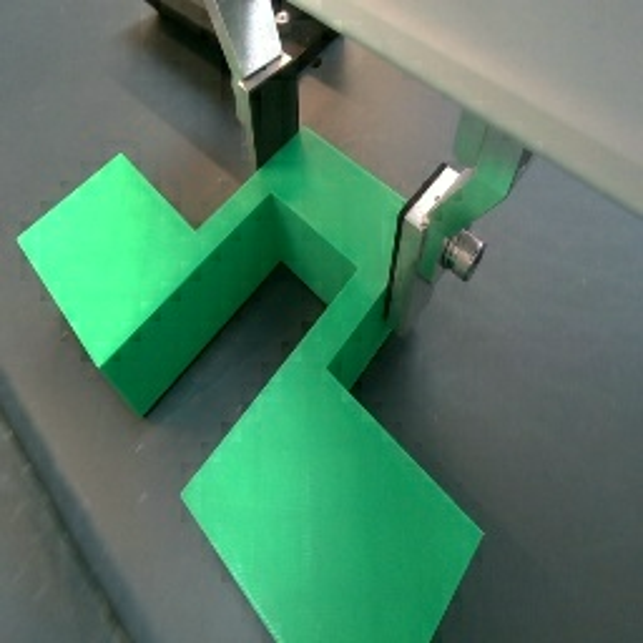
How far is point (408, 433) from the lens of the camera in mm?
135

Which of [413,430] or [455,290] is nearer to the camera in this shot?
[413,430]

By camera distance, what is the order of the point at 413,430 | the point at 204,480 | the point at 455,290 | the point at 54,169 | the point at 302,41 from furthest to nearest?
1. the point at 302,41
2. the point at 54,169
3. the point at 455,290
4. the point at 413,430
5. the point at 204,480

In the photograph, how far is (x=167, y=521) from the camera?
0.420ft

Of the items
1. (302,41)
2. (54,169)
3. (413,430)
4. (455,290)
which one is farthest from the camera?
(302,41)

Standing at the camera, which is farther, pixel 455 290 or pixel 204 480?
pixel 455 290

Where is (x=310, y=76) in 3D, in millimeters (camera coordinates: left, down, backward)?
(2, -107, -227)

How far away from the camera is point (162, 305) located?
140 millimetres

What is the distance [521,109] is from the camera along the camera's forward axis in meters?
0.060

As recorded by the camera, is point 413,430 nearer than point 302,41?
Yes

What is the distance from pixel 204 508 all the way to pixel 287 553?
0.025 metres

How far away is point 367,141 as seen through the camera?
0.199 meters

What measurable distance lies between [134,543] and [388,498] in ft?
0.271

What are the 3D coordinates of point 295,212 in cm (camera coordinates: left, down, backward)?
(0.8, -3.2, -15.4)

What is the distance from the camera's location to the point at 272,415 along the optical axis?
11.9 centimetres

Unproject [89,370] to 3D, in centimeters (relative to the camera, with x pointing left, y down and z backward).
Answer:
(8.9, 1.5, -15.5)

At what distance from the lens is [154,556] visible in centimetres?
12.4

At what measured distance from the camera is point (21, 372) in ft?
0.512

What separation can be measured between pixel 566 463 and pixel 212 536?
11.2cm

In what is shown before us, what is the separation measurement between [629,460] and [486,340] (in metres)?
0.052

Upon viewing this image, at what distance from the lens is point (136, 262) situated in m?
0.149

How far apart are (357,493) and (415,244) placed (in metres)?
0.057

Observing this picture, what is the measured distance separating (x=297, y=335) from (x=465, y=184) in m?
0.076
